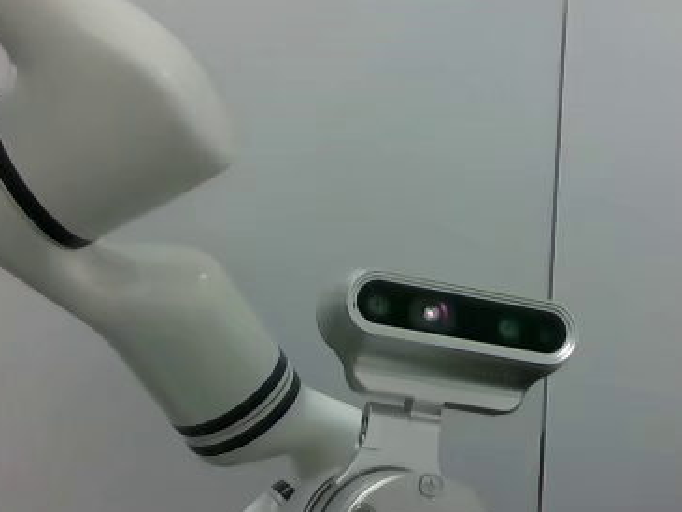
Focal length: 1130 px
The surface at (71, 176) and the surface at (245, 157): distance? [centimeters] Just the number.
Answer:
33
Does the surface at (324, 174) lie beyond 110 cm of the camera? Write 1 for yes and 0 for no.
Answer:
0
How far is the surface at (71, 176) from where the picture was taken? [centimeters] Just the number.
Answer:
43
